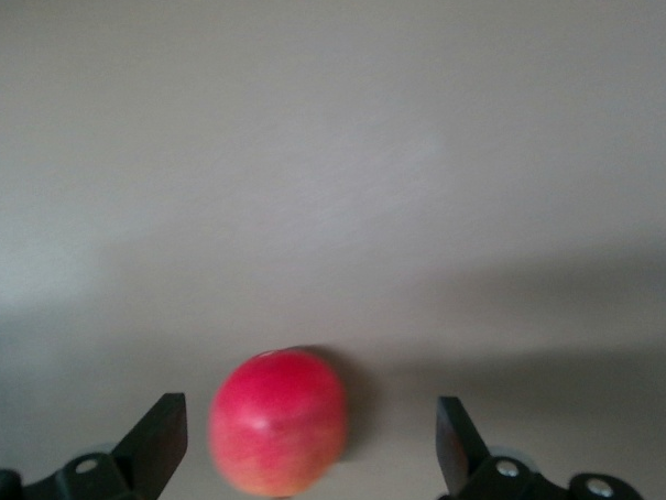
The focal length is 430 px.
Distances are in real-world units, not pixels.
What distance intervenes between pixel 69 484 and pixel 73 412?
0.967 ft

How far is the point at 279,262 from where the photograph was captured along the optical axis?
280 millimetres

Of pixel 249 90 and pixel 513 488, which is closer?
pixel 513 488

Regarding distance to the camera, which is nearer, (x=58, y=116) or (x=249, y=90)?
(x=249, y=90)

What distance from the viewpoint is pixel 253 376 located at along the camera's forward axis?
0.737 ft

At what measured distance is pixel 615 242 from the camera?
0.219 m

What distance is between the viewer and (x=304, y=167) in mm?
271

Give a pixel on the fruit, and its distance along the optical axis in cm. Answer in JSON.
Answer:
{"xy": [279, 421], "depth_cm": 20.8}

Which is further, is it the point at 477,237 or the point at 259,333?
the point at 259,333

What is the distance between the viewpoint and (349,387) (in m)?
0.270

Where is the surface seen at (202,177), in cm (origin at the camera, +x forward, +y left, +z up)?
(29.4, 9.0, 4.9)

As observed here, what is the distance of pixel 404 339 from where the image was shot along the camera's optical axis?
0.257m

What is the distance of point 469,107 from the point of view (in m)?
0.238

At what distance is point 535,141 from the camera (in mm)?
229

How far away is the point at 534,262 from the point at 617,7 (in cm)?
13.7

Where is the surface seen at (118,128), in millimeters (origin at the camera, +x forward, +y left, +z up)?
(313, 157, 89)

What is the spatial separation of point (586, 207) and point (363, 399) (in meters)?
0.170

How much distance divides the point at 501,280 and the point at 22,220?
0.366 m
